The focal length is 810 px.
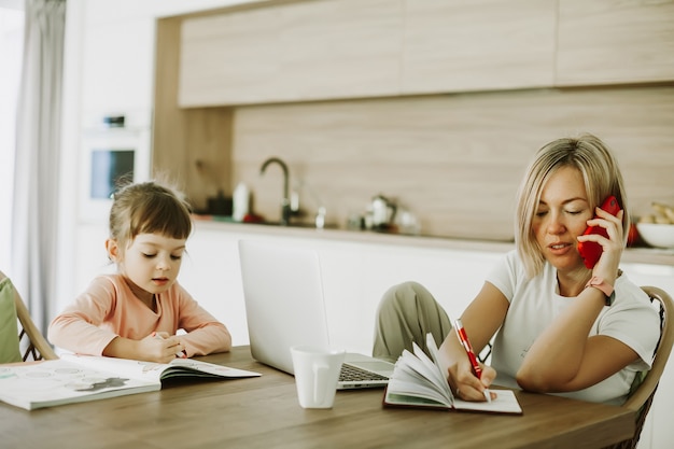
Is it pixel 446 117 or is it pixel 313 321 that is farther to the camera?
pixel 446 117

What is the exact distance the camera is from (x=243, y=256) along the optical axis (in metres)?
1.72

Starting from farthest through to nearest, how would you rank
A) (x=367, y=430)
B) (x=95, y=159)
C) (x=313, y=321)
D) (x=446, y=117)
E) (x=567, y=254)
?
(x=95, y=159)
(x=446, y=117)
(x=567, y=254)
(x=313, y=321)
(x=367, y=430)

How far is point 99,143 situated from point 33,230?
68 centimetres

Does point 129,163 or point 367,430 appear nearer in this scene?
point 367,430

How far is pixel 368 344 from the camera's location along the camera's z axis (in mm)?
3639

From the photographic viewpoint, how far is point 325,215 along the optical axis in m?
4.57

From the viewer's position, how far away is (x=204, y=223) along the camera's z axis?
433cm

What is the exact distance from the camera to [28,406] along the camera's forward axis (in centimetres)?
122

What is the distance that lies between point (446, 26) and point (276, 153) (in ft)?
5.02

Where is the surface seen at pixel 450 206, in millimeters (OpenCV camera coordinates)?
(570, -92, 4062)

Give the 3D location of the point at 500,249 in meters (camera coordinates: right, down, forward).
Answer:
(0.65, 0.10, 3.21)

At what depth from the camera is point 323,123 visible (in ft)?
15.0

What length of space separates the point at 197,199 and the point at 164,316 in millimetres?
2994

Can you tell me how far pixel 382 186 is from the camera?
14.1ft

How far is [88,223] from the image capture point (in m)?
4.94

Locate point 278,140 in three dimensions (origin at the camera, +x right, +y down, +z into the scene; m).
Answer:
(-0.35, -0.50, 4.79)

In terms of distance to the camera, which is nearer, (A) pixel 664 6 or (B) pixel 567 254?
(B) pixel 567 254

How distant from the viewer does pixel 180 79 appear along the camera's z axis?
15.6 ft

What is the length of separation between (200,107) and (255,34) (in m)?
0.61

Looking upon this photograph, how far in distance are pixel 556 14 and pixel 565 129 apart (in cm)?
57

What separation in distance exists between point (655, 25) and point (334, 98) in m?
1.60

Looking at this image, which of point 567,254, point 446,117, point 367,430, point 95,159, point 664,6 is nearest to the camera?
point 367,430
